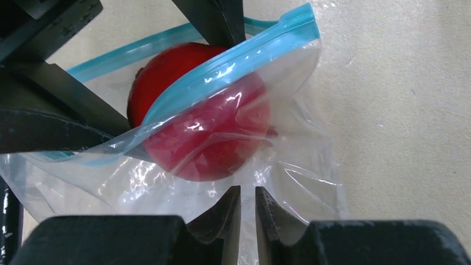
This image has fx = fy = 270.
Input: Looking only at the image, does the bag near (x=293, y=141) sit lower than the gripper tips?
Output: no
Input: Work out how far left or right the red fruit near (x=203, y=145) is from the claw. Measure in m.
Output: 0.019 m to the left
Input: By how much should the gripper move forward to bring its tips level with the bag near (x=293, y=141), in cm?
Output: about 4.4 cm
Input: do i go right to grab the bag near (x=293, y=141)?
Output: yes
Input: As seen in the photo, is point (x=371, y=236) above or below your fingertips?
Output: below
